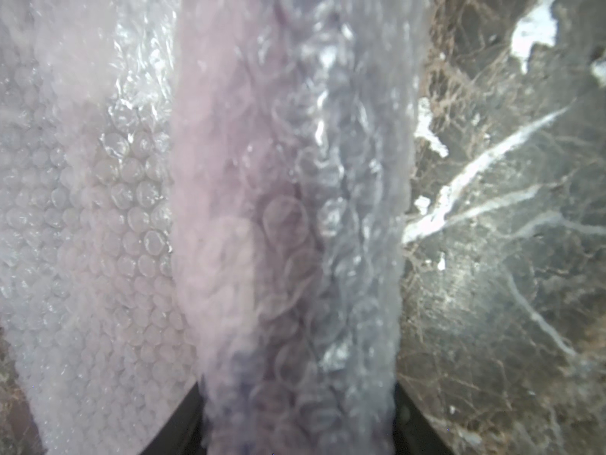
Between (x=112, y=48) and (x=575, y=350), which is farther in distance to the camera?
(x=112, y=48)

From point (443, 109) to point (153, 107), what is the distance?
0.118 metres

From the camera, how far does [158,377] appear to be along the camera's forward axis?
13.4 cm

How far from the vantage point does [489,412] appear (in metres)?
0.100

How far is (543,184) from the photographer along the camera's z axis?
3.39 inches

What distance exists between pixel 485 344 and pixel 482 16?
10.6 cm

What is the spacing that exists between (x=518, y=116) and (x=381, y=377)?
0.289 feet

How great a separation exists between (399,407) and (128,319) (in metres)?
0.135

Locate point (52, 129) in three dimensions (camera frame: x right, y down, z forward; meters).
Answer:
(-0.128, -0.047, 0.127)

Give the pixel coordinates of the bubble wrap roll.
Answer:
(288,236)

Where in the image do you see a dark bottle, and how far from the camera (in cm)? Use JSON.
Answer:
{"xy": [252, 394], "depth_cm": 5.8}

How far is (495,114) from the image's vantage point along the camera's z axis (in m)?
0.086

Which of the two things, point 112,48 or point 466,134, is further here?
point 112,48

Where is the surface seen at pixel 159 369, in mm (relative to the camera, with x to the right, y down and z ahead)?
(-76, 70, 133)

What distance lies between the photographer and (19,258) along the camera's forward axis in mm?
146

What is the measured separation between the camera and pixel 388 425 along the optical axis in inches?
2.60

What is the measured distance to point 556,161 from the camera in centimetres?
8.4

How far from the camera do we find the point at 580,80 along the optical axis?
3.15 inches
